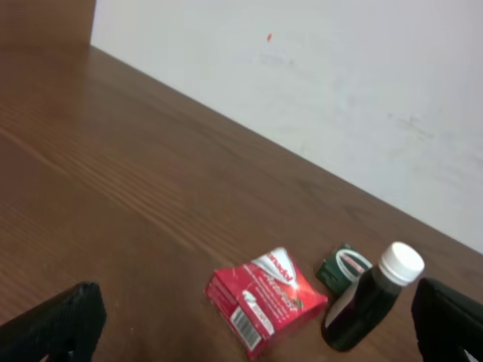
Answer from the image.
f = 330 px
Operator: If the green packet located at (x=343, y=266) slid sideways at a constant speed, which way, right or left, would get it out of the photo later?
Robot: left
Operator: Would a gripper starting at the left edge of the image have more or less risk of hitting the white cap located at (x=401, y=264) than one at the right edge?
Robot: less
